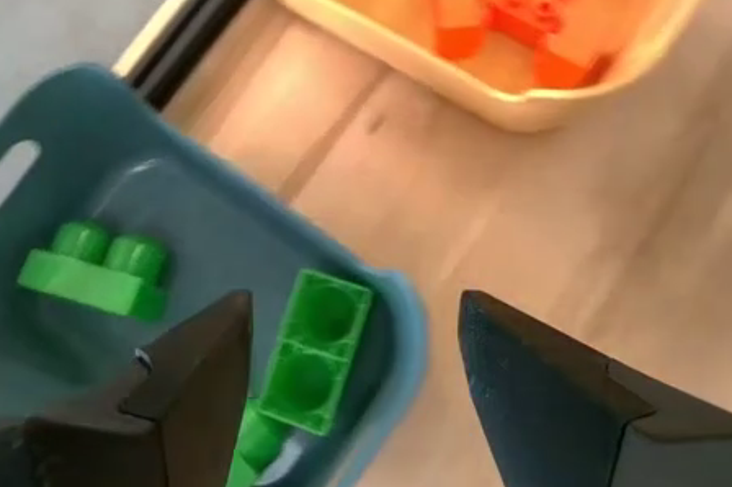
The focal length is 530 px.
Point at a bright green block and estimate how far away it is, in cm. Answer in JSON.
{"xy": [329, 308], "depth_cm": 24.0}
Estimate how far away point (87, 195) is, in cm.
29.0
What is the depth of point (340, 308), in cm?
24.0
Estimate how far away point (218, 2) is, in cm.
30.2
